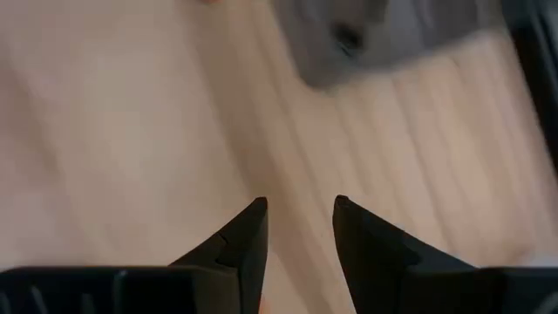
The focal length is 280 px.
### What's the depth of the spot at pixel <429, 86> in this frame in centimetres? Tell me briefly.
About 23.9cm.

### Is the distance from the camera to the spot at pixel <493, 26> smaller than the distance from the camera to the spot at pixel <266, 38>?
No

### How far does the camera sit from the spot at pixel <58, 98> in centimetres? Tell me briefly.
Looks like 18.8cm.

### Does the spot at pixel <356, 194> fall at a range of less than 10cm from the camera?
No

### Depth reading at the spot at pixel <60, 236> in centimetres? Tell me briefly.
18.7cm from the camera.

